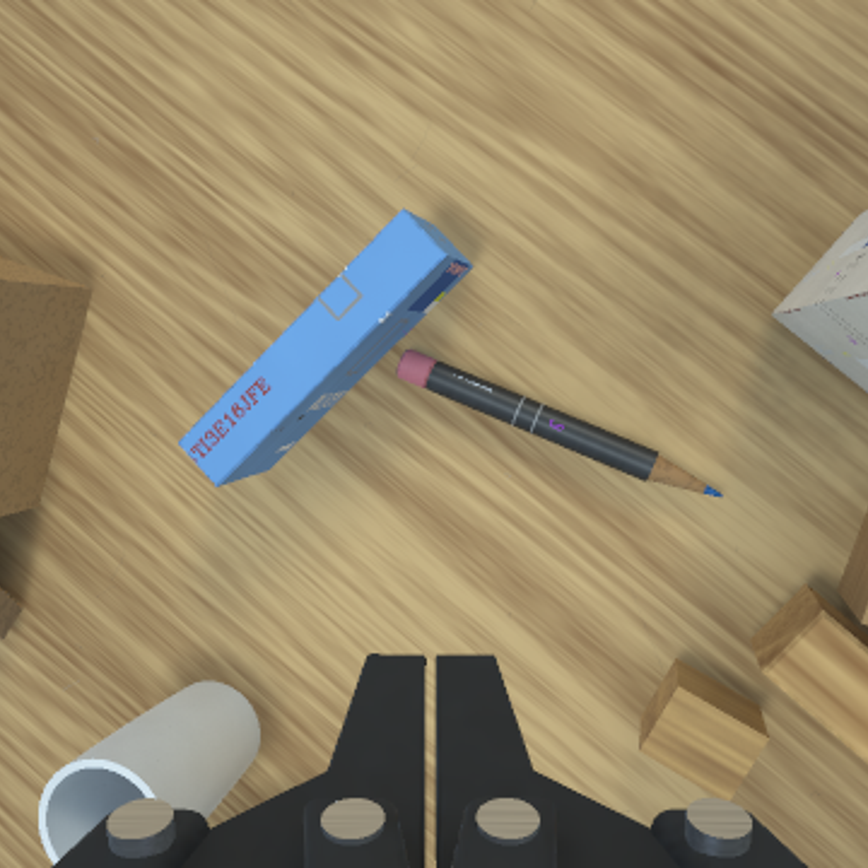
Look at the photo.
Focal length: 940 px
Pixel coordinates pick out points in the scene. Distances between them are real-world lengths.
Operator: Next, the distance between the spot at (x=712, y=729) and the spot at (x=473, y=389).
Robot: 139 millimetres
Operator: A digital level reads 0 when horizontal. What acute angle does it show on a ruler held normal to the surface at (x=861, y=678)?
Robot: 90°
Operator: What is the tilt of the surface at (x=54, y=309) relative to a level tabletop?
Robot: 90°
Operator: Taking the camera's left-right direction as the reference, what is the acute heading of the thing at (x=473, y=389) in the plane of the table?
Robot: 22°
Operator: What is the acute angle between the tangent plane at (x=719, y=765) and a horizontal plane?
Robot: 0°
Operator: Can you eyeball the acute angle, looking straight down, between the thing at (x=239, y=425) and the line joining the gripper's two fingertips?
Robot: 44°
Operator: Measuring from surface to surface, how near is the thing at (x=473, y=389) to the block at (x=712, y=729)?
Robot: 61 millimetres
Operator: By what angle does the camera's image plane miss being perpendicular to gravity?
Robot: 14°
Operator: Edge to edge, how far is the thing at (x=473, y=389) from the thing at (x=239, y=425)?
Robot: 5 millimetres
